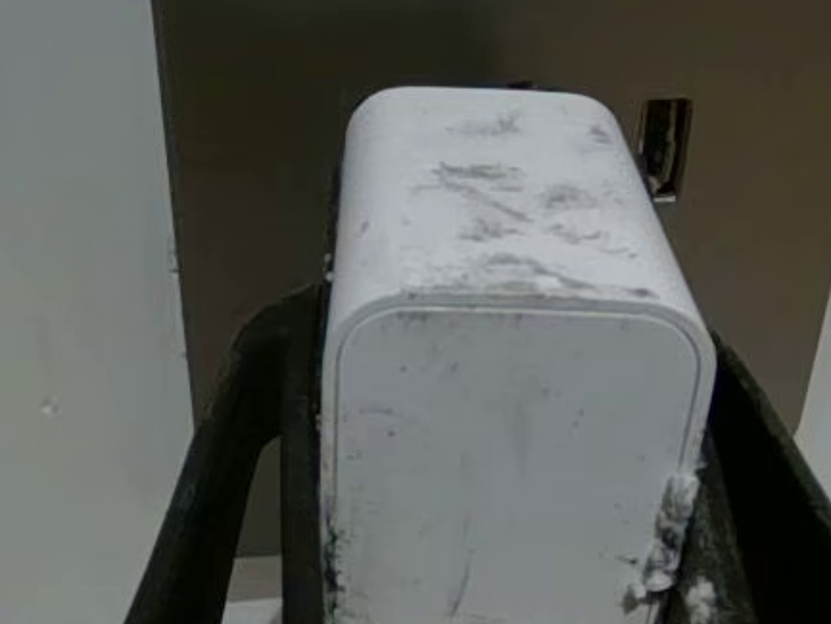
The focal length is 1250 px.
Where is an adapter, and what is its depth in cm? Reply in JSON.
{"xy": [507, 456], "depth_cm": 10.2}
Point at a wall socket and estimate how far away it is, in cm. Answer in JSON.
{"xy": [386, 14], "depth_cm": 14.6}
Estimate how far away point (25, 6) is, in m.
0.149
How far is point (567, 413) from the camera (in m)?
0.100
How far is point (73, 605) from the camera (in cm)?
19.8
